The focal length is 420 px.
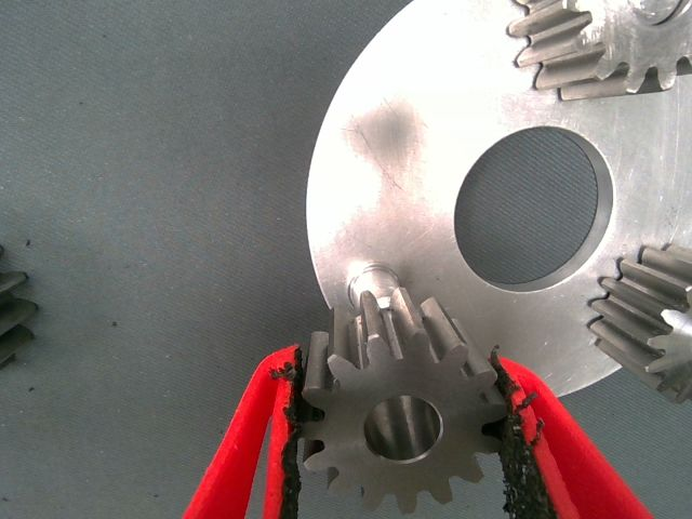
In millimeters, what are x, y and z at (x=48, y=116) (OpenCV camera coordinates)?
(-86, -42, 118)

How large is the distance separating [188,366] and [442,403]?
9.8cm

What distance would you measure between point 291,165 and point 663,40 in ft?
0.321

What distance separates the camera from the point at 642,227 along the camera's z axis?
140 millimetres

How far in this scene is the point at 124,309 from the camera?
0.448 ft

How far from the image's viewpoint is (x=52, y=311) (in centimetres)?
13.5

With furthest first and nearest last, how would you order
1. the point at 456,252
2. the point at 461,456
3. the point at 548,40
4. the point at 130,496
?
the point at 130,496 → the point at 456,252 → the point at 548,40 → the point at 461,456

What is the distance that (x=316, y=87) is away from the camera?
12.2cm

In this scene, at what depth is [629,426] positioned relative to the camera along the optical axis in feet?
0.574

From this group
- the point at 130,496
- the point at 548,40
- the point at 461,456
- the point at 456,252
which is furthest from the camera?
the point at 130,496

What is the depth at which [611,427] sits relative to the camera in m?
0.174

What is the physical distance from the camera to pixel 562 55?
0.332 feet

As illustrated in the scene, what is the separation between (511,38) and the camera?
4.65 inches

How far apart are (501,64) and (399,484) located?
113 mm

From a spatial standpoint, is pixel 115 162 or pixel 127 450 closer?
pixel 115 162

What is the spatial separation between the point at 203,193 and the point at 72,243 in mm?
44

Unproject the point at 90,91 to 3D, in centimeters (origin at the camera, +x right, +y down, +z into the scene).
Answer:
(-7.3, -4.9, 11.7)

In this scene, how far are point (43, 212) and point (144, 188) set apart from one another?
1.22 inches

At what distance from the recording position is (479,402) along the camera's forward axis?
0.266 feet

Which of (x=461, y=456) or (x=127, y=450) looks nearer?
(x=461, y=456)

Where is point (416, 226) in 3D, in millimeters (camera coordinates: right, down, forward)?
(20, -12, 132)

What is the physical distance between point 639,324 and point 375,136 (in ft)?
0.325

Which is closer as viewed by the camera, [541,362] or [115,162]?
[115,162]
